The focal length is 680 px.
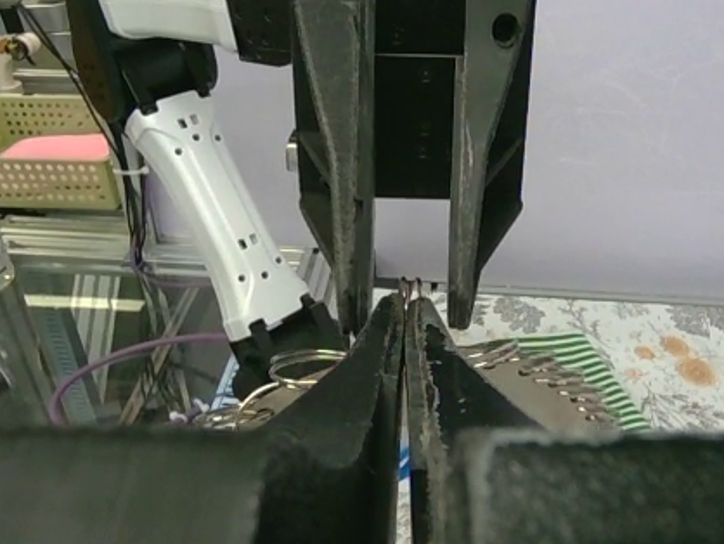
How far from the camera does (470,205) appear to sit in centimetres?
16.8

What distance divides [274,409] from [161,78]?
0.873 ft

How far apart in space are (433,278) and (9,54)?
3.077 feet

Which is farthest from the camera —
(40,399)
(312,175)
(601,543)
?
(40,399)

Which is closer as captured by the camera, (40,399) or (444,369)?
(444,369)

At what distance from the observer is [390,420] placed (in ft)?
0.282

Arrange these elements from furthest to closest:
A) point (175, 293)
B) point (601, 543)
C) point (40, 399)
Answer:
1. point (175, 293)
2. point (40, 399)
3. point (601, 543)

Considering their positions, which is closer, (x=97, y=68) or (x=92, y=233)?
(x=97, y=68)

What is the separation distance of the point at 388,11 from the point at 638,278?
2.476 feet

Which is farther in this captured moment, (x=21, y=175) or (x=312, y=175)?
(x=21, y=175)

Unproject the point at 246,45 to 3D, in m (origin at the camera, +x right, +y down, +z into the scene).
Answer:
(-0.061, -0.120, 0.358)

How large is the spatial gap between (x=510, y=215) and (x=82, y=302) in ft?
2.307

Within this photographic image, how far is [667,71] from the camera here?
69.3cm

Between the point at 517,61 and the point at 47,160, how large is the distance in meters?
0.878

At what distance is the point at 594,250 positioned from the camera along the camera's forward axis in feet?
2.748

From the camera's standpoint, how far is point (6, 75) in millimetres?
1295

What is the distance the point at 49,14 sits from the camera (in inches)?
28.63

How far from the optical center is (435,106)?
0.210m

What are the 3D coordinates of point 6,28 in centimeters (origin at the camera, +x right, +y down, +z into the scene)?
(-37.7, -25.9, 72.7)

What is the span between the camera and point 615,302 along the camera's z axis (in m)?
0.793

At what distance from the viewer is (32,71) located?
128.2 centimetres

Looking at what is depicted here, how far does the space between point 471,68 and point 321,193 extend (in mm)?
69

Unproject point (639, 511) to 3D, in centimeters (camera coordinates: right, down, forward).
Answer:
(1.3, 1.1, 3.2)
